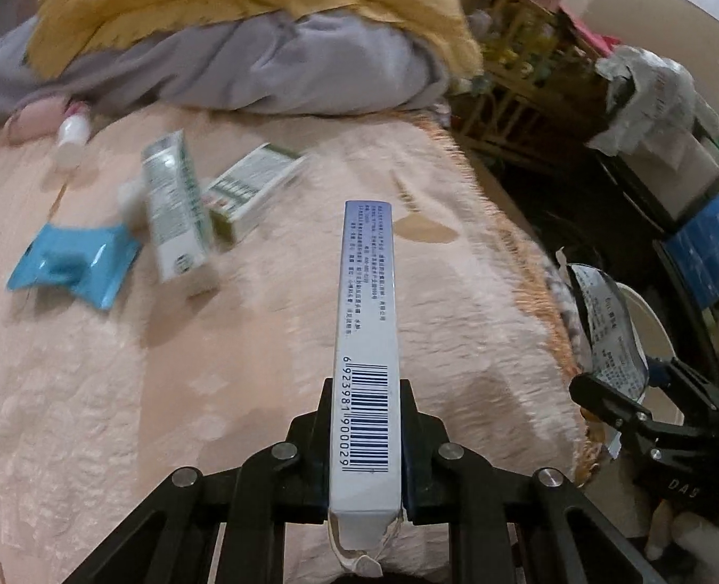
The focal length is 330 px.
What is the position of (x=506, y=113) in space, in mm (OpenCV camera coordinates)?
(523, -653, 974)

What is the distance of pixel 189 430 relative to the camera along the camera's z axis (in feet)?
0.53

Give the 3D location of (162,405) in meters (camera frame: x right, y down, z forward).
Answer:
(-0.122, 0.068, 0.167)

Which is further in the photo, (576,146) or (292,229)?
(576,146)

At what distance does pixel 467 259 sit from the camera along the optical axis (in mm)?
296

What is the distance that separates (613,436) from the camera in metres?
0.12

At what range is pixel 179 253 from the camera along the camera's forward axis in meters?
0.18

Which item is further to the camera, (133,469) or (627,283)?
(627,283)

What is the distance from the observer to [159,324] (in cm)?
20.0

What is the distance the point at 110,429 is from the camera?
5.68 inches

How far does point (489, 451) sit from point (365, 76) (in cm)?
37.9

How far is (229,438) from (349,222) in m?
0.14

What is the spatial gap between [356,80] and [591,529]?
1.305 ft

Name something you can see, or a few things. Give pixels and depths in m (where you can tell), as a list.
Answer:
- long white-and-blue box (368, 337): 0.096 m
- small white bottle (72, 134)
- smaller green box (253, 188): 0.258 m
- pink bedspread (104, 390): 0.159 m
- green-and-white carton (173, 209): 0.184 m
- blue wrapper (72, 268)

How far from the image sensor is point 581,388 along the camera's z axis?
14.4cm

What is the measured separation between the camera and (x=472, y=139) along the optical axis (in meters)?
1.06

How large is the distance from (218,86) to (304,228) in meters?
0.23

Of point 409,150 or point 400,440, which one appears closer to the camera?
point 400,440
